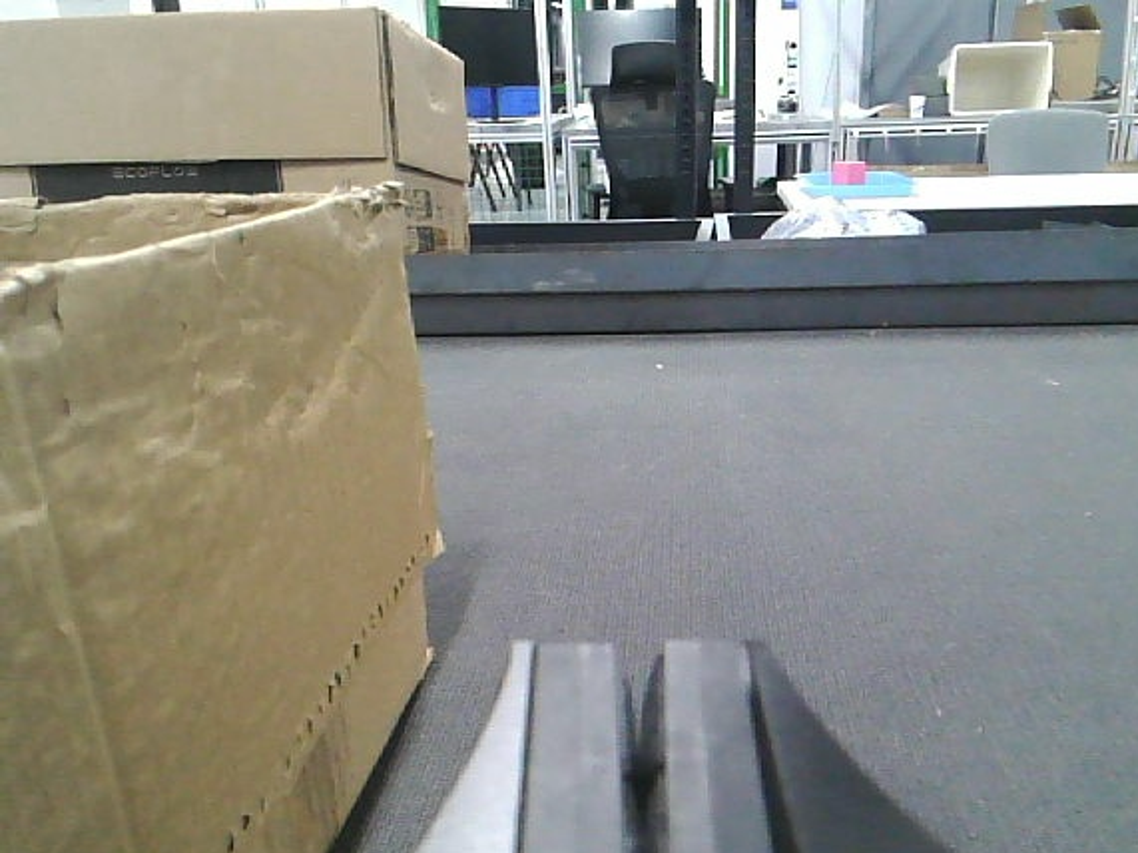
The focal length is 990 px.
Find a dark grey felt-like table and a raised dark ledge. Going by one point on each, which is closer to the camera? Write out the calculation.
Dark grey felt-like table: pixel (897, 519), depth ≈ 54.6 cm
Raised dark ledge: pixel (838, 299), depth ≈ 96.3 cm
Compare the depths: 54.6 < 96.3
Closer to the camera: dark grey felt-like table
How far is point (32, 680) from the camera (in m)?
0.168
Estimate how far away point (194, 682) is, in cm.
22.0
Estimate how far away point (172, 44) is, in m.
0.893
